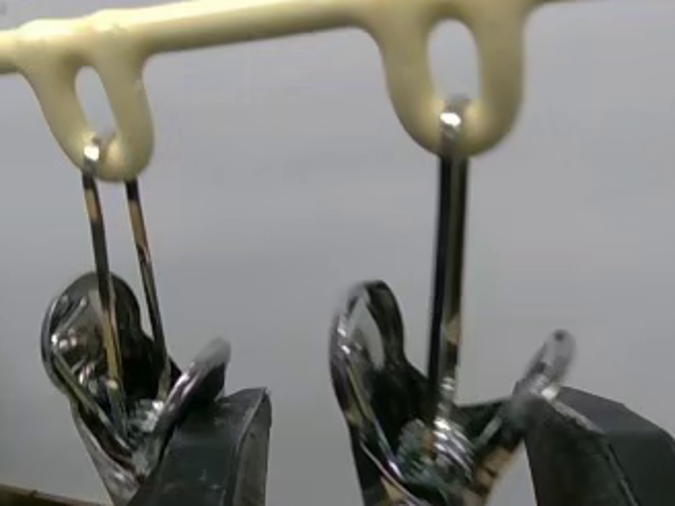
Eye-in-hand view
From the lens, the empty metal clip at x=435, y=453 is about 0.11 metres away.
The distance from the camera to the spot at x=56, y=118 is 0.11 metres.
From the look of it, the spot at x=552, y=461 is 0.09 metres from the camera.
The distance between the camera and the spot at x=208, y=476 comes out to 0.07 metres.
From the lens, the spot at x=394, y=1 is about 0.09 metres away.
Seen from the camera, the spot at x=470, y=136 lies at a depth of 0.10 metres.
